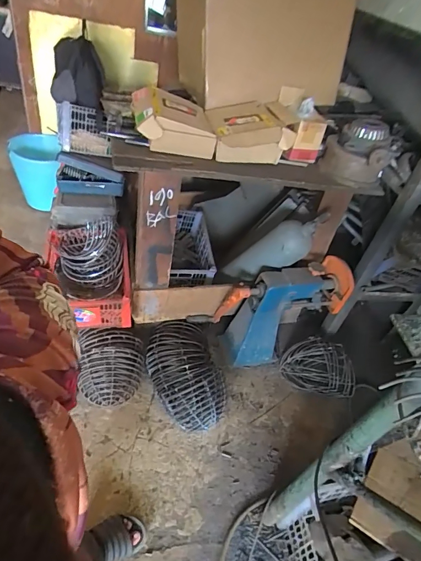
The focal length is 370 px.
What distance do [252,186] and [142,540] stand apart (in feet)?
4.780

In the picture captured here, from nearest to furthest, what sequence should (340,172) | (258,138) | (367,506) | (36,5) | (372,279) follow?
(367,506) < (258,138) < (340,172) < (372,279) < (36,5)

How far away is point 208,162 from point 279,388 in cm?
91.2

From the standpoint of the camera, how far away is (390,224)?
1285 millimetres

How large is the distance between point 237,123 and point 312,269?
1.892 ft

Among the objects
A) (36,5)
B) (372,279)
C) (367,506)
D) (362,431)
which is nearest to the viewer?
(362,431)

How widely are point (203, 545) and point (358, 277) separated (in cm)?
102.7

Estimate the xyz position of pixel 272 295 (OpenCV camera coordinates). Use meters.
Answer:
(0.227, 0.055, 1.361)

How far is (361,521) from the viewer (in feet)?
3.151

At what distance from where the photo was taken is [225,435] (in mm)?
1322

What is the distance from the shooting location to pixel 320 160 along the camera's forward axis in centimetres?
132.7

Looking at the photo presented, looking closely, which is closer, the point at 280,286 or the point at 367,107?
the point at 280,286

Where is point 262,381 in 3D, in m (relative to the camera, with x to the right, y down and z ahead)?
(0.212, 0.409, 1.512)

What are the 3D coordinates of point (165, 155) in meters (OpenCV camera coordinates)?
(-0.138, -0.384, 1.145)

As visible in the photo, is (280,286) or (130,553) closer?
(130,553)

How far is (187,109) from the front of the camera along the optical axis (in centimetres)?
122.1

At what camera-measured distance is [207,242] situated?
66.55 inches

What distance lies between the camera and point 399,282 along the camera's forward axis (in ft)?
4.801

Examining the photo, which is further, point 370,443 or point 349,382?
point 349,382

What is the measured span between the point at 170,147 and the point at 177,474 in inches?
40.83

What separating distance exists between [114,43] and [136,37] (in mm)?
161

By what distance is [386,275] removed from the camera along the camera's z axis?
1.433 metres

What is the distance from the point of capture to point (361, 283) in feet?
4.675
